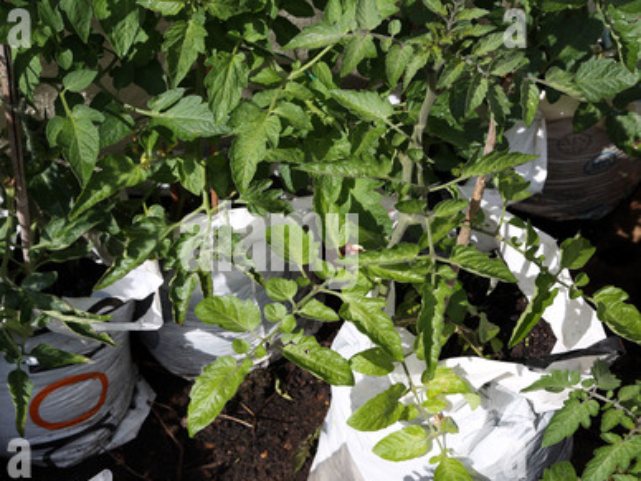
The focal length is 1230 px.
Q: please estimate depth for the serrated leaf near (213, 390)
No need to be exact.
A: approximately 1.1m
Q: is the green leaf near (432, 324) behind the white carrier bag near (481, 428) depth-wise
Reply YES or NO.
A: NO
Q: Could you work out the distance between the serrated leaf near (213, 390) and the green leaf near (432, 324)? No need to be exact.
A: approximately 0.2m
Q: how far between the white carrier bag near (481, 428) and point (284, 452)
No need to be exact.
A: approximately 0.3m
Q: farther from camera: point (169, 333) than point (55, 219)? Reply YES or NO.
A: YES
